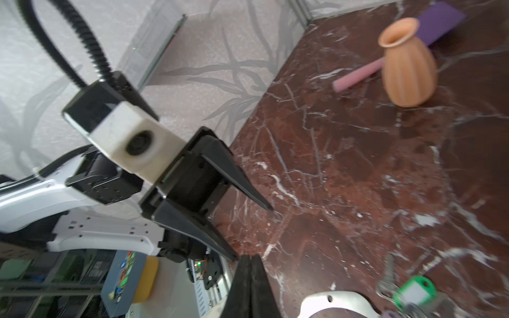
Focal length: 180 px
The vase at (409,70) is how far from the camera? 24.9 cm, roughly.
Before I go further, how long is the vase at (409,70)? Roughly 12.6 cm at its longest.
